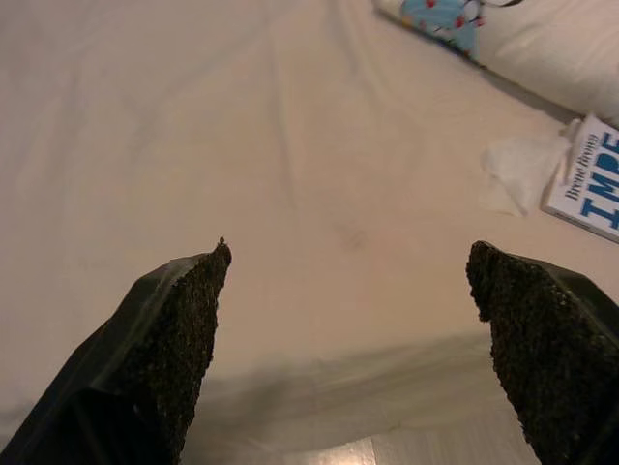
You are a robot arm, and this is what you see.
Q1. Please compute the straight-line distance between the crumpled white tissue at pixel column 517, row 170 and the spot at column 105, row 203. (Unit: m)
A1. 0.485 m

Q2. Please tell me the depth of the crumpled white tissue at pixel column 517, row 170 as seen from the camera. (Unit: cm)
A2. 47.4 cm

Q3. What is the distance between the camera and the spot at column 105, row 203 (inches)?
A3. 17.4 in

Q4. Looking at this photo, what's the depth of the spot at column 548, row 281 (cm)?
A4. 7.5 cm

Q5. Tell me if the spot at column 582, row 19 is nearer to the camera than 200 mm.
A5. no

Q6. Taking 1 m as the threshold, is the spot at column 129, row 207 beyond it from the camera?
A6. no

